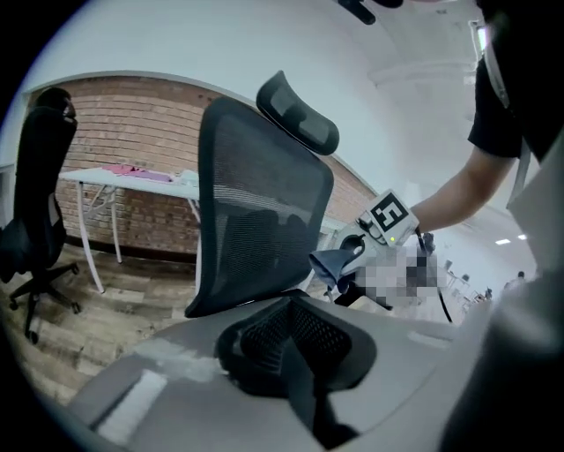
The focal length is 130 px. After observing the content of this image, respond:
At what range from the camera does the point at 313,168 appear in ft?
1.43

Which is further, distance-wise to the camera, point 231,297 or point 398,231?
point 231,297

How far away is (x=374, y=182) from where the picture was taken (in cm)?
173.0

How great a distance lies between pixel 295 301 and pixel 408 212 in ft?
0.71

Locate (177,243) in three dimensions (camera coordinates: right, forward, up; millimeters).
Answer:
(-945, 959, -86)

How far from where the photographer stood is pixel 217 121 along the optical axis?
19.6 centimetres

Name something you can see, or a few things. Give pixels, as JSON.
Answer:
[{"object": "white table", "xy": [132, 181]}]

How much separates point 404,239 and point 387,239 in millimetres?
39

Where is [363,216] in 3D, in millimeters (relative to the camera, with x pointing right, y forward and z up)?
(154, 243, 33)

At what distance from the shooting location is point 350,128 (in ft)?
3.74

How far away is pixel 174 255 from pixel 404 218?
1450mm

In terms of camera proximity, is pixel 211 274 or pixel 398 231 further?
pixel 211 274

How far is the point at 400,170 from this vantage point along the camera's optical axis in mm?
2034

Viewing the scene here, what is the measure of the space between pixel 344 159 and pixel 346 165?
11.5 centimetres

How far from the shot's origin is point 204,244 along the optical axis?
0.24 meters

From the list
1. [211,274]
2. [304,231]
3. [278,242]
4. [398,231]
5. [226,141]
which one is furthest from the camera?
[304,231]

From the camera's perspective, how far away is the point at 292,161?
1.183 feet

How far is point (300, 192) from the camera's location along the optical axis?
0.42 metres
